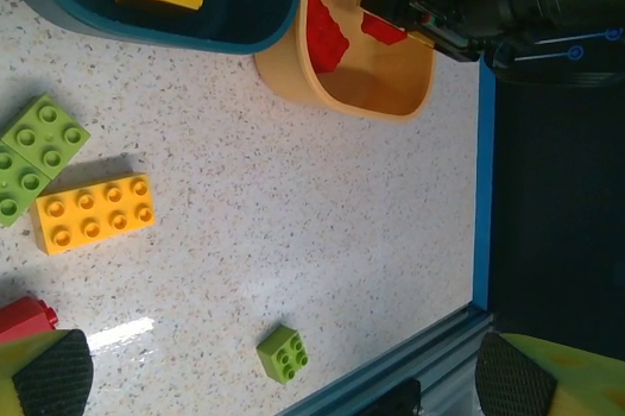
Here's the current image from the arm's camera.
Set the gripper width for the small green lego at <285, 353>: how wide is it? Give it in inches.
1.5

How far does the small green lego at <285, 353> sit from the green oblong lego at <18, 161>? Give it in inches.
9.4

